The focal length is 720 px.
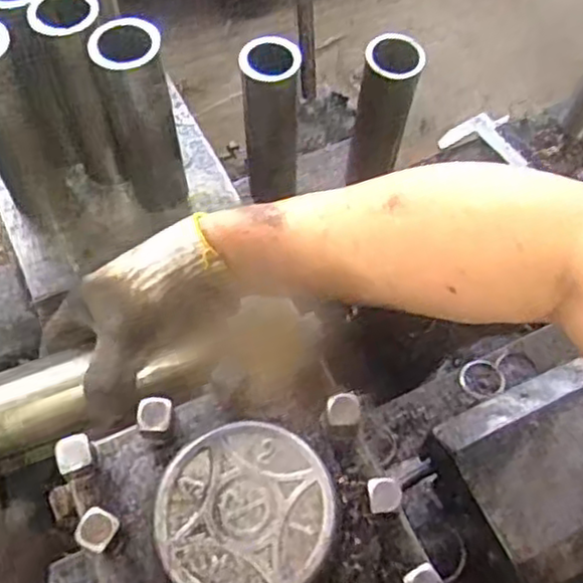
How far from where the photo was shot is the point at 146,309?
409mm

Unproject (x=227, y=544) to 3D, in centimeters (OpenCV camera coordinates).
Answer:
(-2.8, 11.2, 32.5)

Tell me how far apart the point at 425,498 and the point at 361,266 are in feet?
0.78

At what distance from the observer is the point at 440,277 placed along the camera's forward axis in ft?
1.21

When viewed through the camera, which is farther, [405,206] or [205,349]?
[205,349]

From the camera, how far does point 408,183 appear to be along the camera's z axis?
1.226 feet

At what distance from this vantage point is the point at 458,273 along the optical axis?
362 millimetres

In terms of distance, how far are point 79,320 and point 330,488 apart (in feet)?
0.65

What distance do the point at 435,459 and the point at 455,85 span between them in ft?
5.33

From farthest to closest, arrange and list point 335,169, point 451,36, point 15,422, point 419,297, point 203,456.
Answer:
point 451,36, point 335,169, point 15,422, point 419,297, point 203,456

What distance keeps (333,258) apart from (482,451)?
175mm

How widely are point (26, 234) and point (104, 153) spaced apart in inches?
3.55

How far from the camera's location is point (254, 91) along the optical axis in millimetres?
545

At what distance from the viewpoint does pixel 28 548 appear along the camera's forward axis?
0.41 metres

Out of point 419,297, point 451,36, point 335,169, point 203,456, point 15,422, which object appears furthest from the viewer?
point 451,36

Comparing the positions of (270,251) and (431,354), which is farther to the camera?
(431,354)

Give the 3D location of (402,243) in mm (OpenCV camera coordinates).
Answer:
(58, -25, 371)

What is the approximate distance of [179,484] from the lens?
33.6 cm

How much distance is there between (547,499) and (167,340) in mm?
256

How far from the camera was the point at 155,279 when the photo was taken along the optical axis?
41.2 centimetres

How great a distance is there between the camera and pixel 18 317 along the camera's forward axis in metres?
0.60

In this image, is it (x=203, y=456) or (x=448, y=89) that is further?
(x=448, y=89)

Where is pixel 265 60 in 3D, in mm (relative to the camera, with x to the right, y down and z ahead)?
(-19, -174, 533)
